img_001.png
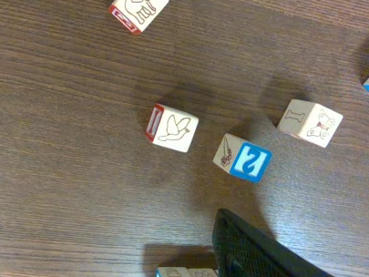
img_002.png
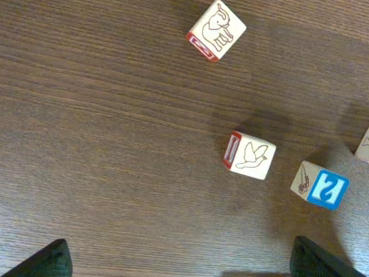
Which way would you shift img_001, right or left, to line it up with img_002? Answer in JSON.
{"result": "right"}
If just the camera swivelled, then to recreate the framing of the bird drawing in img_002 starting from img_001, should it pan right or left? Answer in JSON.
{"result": "left"}
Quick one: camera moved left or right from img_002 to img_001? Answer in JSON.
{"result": "right"}
